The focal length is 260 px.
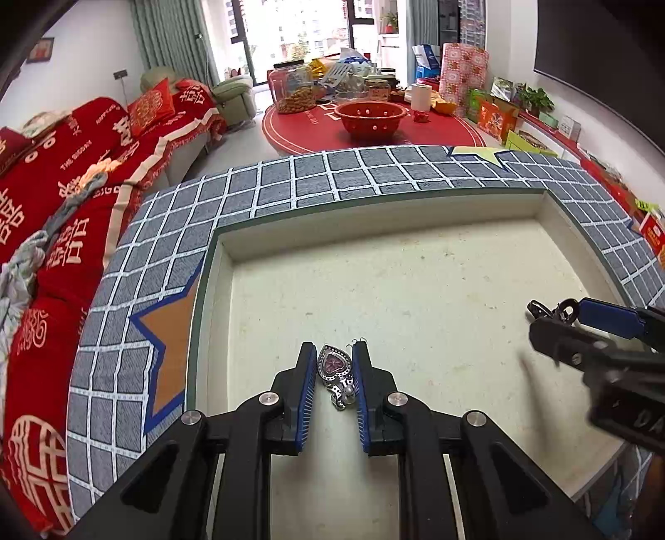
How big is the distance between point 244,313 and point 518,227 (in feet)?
0.78

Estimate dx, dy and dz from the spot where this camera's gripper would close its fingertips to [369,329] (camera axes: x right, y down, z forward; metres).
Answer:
(0.019, -0.009, 0.013)

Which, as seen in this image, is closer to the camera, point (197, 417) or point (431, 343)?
point (197, 417)

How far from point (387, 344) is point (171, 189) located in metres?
0.33

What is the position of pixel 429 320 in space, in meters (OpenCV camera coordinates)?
(0.055, 0.021, 0.143)

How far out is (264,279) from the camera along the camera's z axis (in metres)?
0.17

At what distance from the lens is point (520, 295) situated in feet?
0.48

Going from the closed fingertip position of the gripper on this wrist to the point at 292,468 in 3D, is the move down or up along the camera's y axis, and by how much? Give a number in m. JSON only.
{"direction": "down", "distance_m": 0.055}

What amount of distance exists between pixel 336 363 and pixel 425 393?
0.162ft

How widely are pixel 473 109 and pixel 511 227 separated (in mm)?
2416

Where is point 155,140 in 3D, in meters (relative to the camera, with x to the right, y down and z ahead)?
(-0.929, -0.746, 0.925)

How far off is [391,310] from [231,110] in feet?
7.63

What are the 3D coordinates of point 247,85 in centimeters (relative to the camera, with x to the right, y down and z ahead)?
(-75.2, -169.3, 159.9)

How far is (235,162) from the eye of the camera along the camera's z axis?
59.88 inches

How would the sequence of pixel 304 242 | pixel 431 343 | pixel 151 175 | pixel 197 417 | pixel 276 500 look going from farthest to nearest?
pixel 151 175 > pixel 304 242 > pixel 431 343 > pixel 276 500 > pixel 197 417

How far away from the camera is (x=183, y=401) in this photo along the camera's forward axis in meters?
0.13

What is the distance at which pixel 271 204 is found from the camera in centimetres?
23.1

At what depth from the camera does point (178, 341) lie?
15.2 cm

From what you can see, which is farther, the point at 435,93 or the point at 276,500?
the point at 435,93

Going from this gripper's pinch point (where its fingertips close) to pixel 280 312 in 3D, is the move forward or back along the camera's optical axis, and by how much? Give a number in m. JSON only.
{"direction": "forward", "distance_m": 0.027}

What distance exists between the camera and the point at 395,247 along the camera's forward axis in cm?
17.9

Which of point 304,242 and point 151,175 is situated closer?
point 304,242

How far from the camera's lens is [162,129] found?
1022mm

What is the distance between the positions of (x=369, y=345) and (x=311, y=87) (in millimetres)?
1036

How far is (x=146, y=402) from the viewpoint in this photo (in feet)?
0.41

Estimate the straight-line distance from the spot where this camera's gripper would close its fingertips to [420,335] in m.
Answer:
0.05

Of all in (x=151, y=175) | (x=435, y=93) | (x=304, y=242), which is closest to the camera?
(x=304, y=242)
